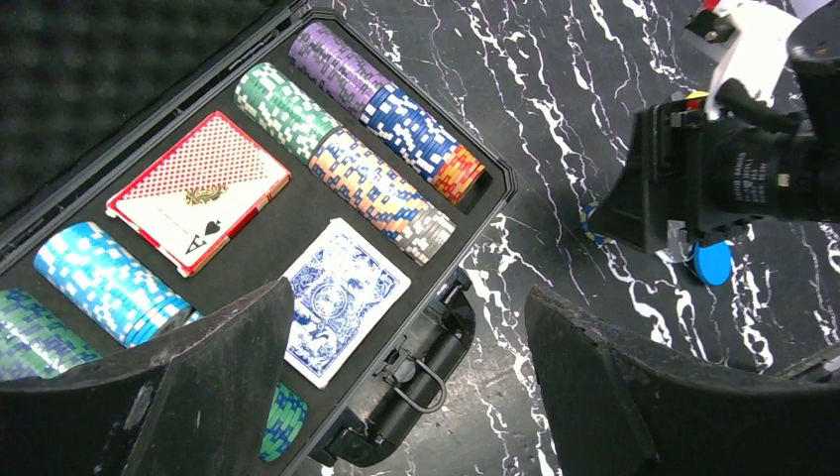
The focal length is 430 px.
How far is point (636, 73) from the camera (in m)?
0.449
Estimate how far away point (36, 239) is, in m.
0.247
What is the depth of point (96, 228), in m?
0.252
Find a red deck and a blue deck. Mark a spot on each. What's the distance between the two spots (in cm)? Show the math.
Red deck: at (198, 189), depth: about 26.8 cm
Blue deck: at (341, 292), depth: about 27.6 cm
Offset in the image plane: about 11.0 cm
Depth offset = 27.6 - 26.8 = 0.8 cm
Distance = sqrt(offset in the image plane^2 + depth offset^2) = sqrt(11.0^2 + 0.8^2) = 11.0 cm
